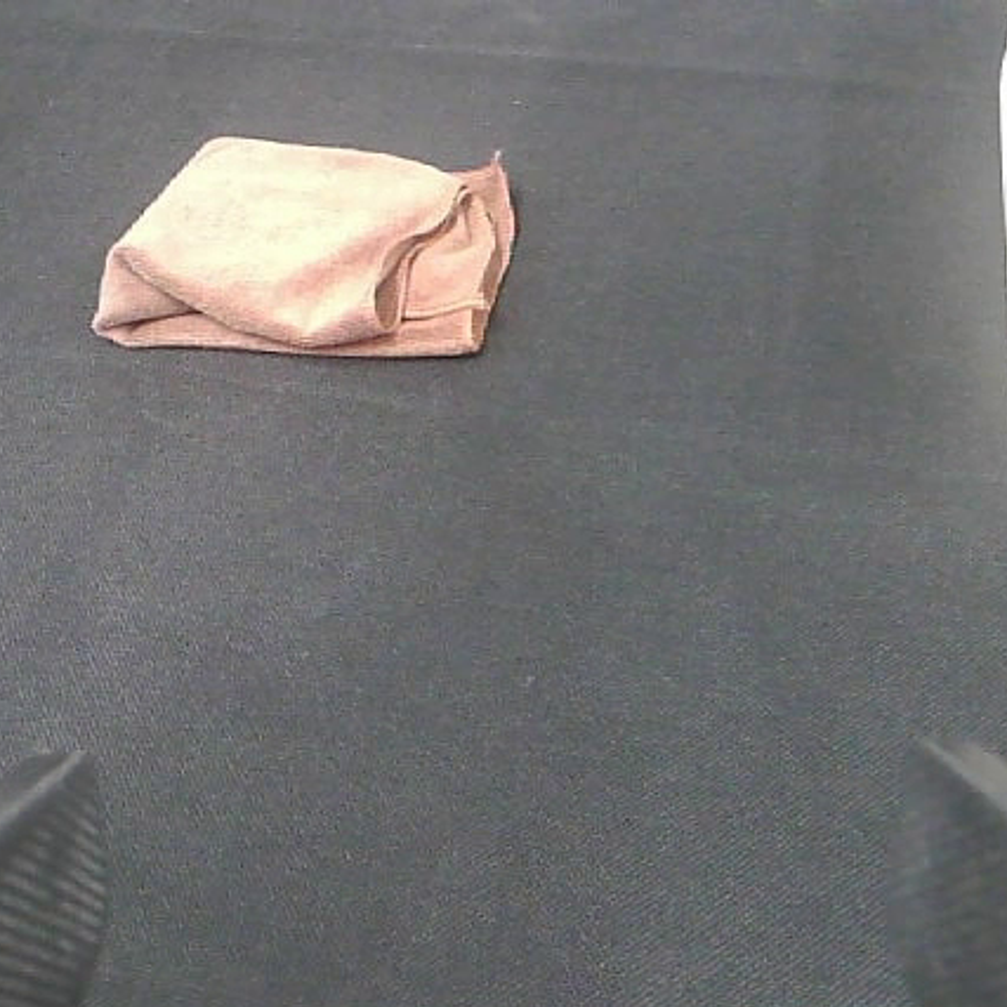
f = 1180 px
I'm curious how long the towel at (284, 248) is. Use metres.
0.179
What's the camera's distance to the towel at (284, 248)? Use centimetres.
53.7
